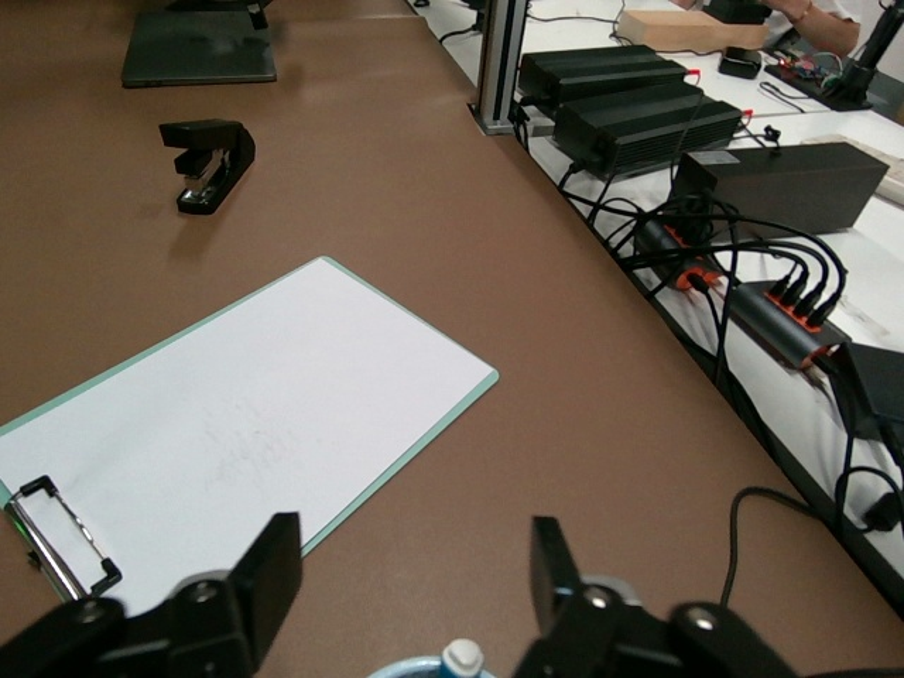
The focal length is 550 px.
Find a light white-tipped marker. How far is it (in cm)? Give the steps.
Position in the image: (462, 658)
Edge pixels: (441, 658), (483, 658)
Size in pixels = 483 - 441 = 42 px
Physical size: about 1.6 cm
Distance from the camera = focal length * physical size / size in pixels = 550 * 1.6 / 42 = 21.0 cm
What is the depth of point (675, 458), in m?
0.408
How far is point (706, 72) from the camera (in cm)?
105.2
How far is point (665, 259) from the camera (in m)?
0.547
